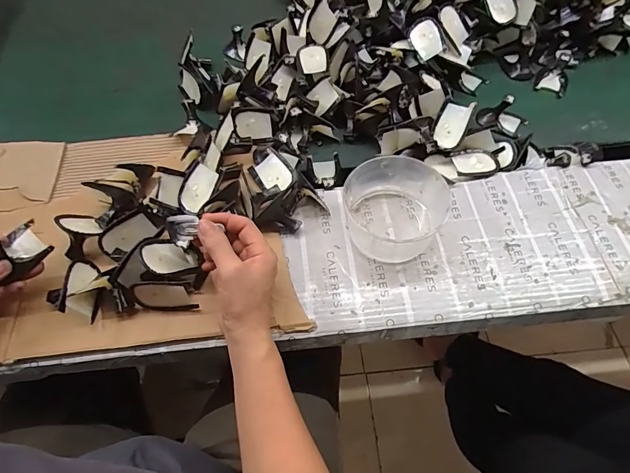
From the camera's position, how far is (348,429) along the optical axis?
1143mm

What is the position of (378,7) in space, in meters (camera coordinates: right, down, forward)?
(0.096, -0.343, 0.607)

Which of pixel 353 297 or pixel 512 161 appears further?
pixel 512 161

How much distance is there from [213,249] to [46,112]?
0.482 meters

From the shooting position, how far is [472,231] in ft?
1.625

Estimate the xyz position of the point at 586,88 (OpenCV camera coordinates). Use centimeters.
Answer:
(42.9, -23.3, 64.0)

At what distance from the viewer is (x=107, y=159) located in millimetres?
568

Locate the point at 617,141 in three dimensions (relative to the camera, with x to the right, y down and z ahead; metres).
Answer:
(0.441, -0.138, 0.591)

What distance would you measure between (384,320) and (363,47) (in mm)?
423

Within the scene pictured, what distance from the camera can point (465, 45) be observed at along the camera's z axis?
61.3 cm

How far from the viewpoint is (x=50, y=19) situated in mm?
820

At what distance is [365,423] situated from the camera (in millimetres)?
1149

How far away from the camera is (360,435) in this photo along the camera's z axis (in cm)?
113.6

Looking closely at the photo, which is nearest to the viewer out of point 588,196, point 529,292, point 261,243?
point 261,243

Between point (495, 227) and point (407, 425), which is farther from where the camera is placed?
point (407, 425)

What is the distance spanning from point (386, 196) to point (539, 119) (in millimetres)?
292

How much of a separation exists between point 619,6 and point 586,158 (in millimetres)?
304

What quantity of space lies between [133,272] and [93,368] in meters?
0.118

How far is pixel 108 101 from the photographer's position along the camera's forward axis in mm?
665

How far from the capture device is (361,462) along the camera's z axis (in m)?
1.104

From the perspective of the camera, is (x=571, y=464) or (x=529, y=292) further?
(x=571, y=464)

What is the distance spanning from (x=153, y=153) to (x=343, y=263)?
319 mm

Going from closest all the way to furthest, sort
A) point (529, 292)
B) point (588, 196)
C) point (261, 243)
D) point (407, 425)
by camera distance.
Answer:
1. point (261, 243)
2. point (529, 292)
3. point (588, 196)
4. point (407, 425)
